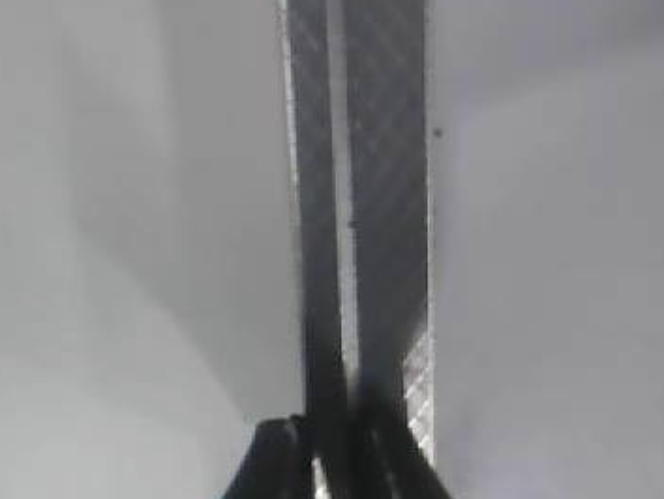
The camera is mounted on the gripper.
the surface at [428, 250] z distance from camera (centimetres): 11
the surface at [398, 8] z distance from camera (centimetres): 10
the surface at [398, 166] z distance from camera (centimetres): 10
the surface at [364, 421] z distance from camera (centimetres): 11
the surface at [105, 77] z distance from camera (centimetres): 10
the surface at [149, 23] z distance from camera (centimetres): 10
